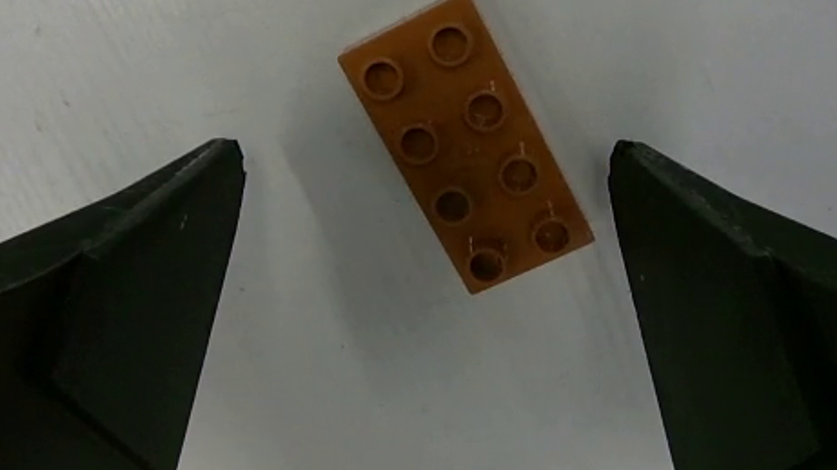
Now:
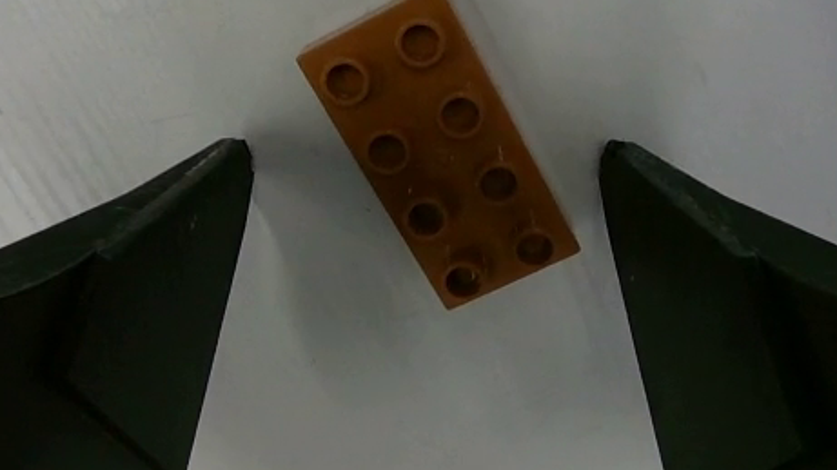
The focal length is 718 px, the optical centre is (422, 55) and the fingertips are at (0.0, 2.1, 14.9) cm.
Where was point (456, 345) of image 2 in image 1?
[479, 329]
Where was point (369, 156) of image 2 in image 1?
[401, 148]
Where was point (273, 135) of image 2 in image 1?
[312, 128]
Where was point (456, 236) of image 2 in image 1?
[480, 224]
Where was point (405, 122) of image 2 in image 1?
[435, 117]
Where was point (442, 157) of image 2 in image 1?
[468, 149]
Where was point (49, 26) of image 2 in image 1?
[116, 27]
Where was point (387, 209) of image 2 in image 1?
[417, 198]
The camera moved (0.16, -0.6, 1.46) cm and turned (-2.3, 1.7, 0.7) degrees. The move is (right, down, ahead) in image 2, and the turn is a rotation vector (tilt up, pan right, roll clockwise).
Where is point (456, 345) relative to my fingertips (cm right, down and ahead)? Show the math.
Match in image 1: (479, 329)
Lens distortion: small
With the camera's turn undone = (479, 329) rotated by (2.3, -1.7, -0.7) degrees = (460, 295)
Parallax in y = 295 - 345 = -50 px
Pixels from centre = 295 - 55 = 240 px
Depth = (focal length * move down - pixels from centre * move ahead) / parallax = (718 * (-0.6) - 240 * 1.46) / (-50) = (-430.8 - 350.4) / (-50) = -781.2 / (-50) = 15.6 cm
Right of the camera = (x - centre x) * depth / focal length = (456 - 422) * 15.6 / 718 = 0.7 cm
Down from the camera = (y - centre y) * depth / focal length = (345 - 55) * 15.6 / 718 = 6.3 cm
Offset = (right, down, depth) - fingertips = (0.7, 6.3, 15.6) - (0.0, 2.1, 14.9) = (0.7, 4.2, 0.7) cm
Between the fingers? no
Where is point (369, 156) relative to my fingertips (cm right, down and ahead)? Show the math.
Match in image 1: (401, 148)
Lens distortion: small
With the camera's turn undone = (401, 148) rotated by (2.3, -1.7, -0.7) degrees = (381, 119)
Parallax in y = 119 - 156 = -37 px
Pixels from centre = 119 - 55 = 64 px
Depth = (focal length * move down - pixels from centre * move ahead) / parallax = (718 * (-0.6) - 64 * 1.46) / (-37) = (-430.8 - 93.44) / (-37) = -524.24 / (-37) = 14.2 cm
Right of the camera = (x - centre x) * depth / focal length = (369 - 422) * 14.2 / 718 = -1.0 cm
Down from the camera = (y - centre y) * depth / focal length = (156 - 55) * 14.2 / 718 = 2.0 cm
Offset = (right, down, depth) - fingertips = (-1.0, 2.0, 14.2) - (0.0, 2.1, 14.9) = (-1.0, -0.1, -0.7) cm
Between the fingers? yes
